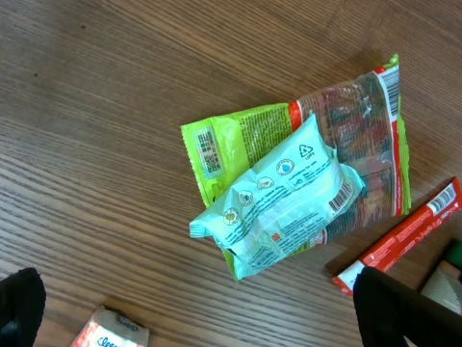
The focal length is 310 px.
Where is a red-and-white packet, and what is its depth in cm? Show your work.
Position in the image: (449, 201)
Edge pixels: (340, 289), (461, 190)
Span in the image = √((461 - 340)² + (289 - 190)²) = 156 px
Actual span ≈ 15.1 cm
Depth = focal length · actual span / span in the image = 310 · 15.1 / 156 = 30.0 cm
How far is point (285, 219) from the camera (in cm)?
23.4
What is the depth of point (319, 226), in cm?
23.7
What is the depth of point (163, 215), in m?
0.255
